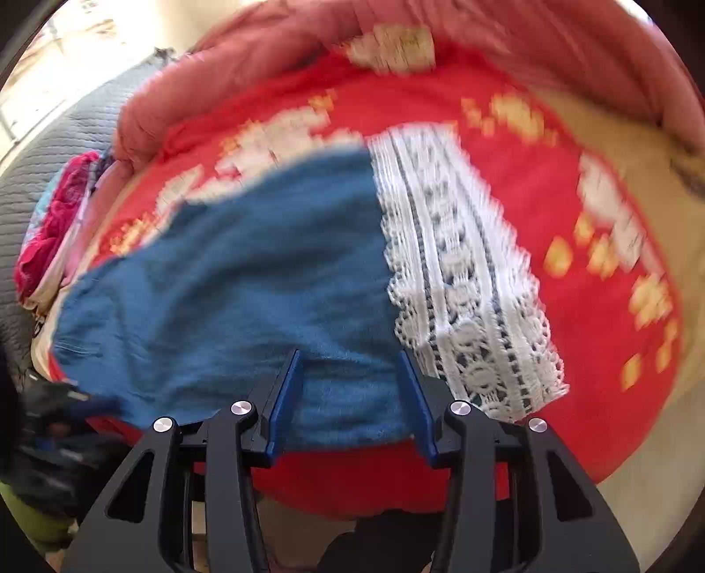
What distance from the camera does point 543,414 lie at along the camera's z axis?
0.088 metres

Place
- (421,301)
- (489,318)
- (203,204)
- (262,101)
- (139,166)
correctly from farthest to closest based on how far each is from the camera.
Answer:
(139,166), (262,101), (203,204), (421,301), (489,318)

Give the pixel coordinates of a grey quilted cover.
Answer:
[66,146]

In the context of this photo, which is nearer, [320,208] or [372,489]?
[372,489]

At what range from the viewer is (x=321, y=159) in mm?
186

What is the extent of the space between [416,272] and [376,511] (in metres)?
0.130

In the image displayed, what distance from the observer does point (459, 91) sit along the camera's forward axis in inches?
9.34

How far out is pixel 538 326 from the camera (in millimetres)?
89

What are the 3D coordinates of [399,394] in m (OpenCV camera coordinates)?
(0.021, 0.043, 0.105)

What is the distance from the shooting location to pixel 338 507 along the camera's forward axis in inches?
4.56

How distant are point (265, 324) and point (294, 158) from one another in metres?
0.206

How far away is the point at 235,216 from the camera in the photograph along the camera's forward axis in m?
0.185

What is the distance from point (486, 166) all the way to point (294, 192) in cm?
14.0

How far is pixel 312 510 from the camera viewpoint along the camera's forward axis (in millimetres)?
126

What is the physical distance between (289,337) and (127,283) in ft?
0.756

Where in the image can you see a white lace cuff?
[466,282]

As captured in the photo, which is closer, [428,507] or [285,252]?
[428,507]

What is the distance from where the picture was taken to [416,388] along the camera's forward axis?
0.284 ft

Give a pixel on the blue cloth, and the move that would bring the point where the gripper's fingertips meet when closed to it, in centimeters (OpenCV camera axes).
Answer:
(229, 282), offset (-7.7, -4.1, 2.9)

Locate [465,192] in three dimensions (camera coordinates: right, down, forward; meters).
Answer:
(0.064, -0.054, 0.134)
